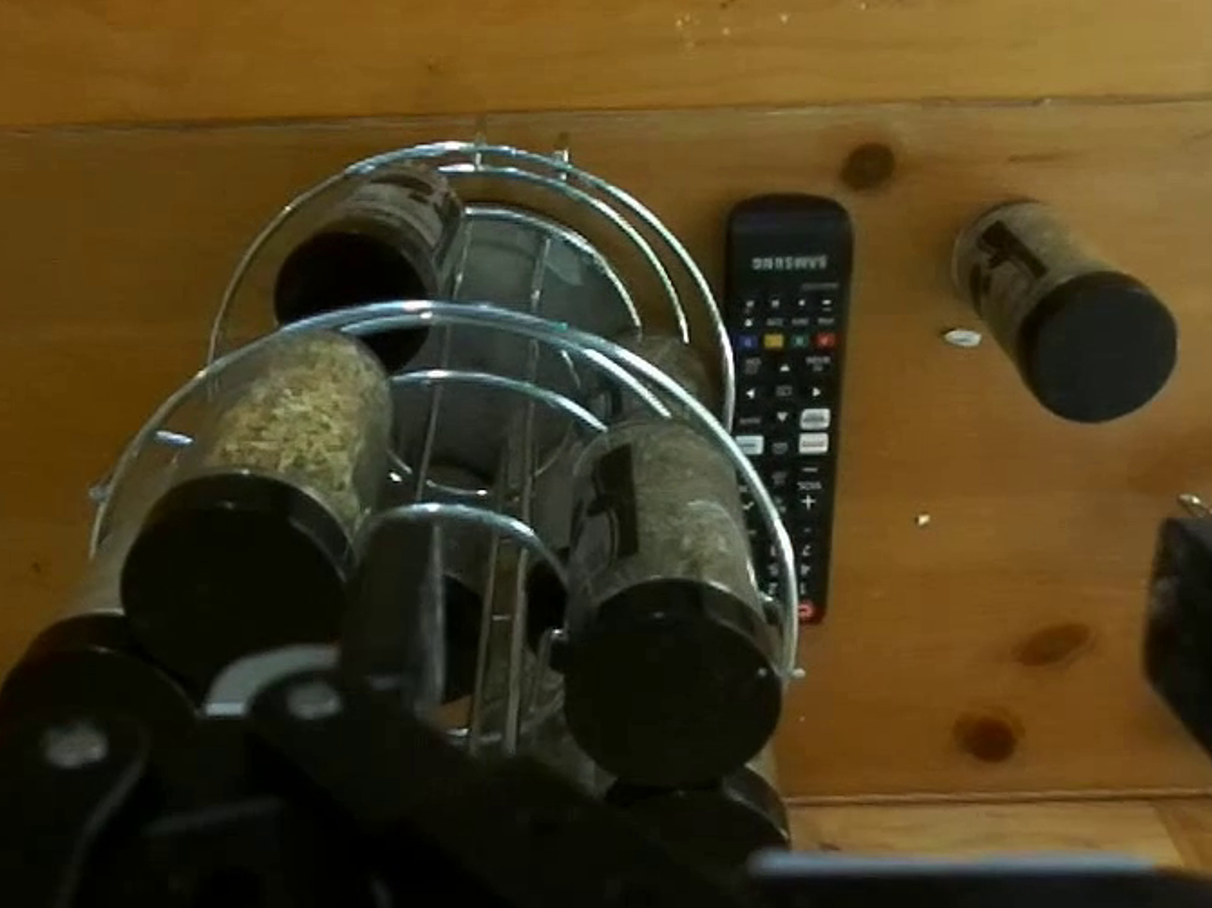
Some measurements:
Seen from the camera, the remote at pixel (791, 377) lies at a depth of 0.464 m.
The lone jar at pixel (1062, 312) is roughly 0.038 m across.
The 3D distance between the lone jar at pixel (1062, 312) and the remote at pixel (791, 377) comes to 0.105 m.
